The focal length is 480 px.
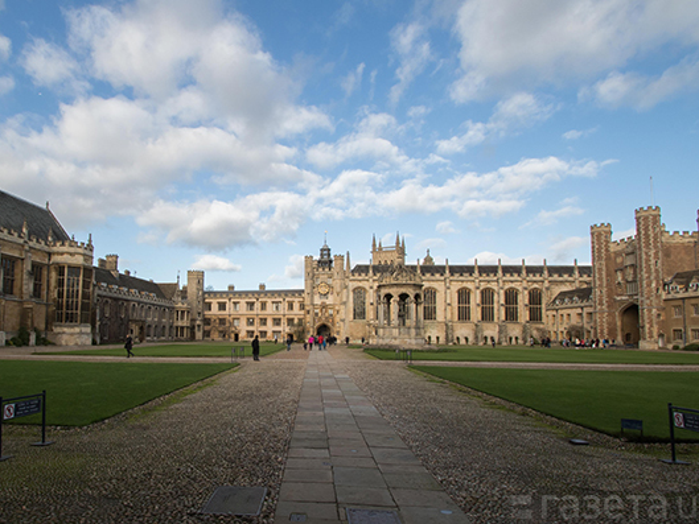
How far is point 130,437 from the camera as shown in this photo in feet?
28.6

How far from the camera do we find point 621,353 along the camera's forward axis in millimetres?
44479

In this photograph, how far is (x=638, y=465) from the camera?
25.5 ft

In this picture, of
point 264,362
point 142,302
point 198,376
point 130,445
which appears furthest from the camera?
point 142,302

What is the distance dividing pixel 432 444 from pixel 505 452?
120cm

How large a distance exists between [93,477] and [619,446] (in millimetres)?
8741

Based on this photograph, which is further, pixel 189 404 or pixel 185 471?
pixel 189 404

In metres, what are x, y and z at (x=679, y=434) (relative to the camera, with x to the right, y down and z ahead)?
(6.46, 3.40, 9.89)

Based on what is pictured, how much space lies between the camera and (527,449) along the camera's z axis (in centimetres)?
857

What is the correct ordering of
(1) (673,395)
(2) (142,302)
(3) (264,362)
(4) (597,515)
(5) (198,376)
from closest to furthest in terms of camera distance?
(4) (597,515)
(1) (673,395)
(5) (198,376)
(3) (264,362)
(2) (142,302)

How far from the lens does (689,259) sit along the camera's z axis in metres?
61.2

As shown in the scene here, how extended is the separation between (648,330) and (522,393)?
167ft

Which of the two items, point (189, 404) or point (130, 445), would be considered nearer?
point (130, 445)

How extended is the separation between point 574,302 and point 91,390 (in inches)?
2740

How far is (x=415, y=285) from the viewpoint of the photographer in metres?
42.0

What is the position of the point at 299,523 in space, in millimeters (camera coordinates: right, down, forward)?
(-519, 2678, 4925)

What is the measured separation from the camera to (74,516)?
493 centimetres

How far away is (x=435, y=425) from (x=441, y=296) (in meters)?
70.0

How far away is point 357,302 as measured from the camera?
77224 mm

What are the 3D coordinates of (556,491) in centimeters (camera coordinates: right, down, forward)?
(263, 293, 634)

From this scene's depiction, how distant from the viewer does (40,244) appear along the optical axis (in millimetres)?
47775

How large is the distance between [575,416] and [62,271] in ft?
171

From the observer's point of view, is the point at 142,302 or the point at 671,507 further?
the point at 142,302
